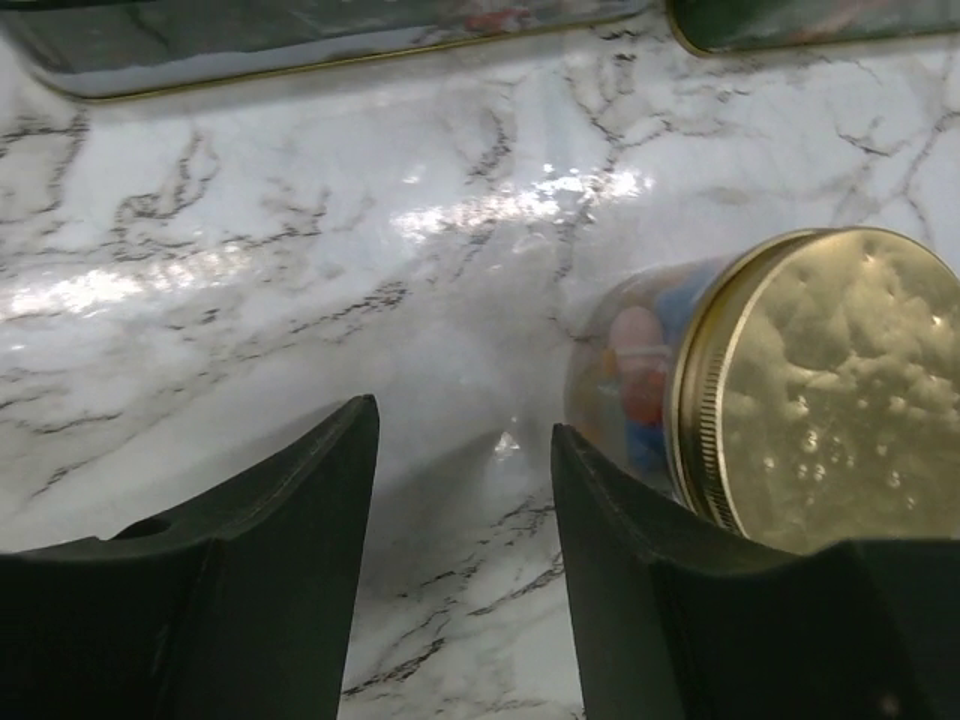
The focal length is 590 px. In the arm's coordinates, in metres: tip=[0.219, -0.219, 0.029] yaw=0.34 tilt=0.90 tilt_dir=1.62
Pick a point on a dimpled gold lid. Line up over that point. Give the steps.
Dimpled gold lid: at (818, 411)
Spot straight below the gripper: (441, 433)
Error right in the image ~ 0.065 m
Error up in the image ~ 0.010 m
Image right, in the arm's axes = (cos(yaw), sin(yaw)) = (cos(0.34), sin(0.34)) = (0.943, 0.333)
Image up, in the arm's axes = (-sin(yaw), cos(yaw)) = (-0.333, 0.943)
Move = error right * image right + error up * image up = 0.065 * (0.943, 0.333) + 0.010 * (-0.333, 0.943) = (0.058, 0.031) m
Target = tip + move = (0.219, -0.219) + (0.058, 0.031) = (0.277, -0.188) m
Distance to move = sqrt(0.058**2 + 0.031**2) = 0.066 m
Lined up to begin with (within 0.02 m)? 0.066 >= 0.02, so no
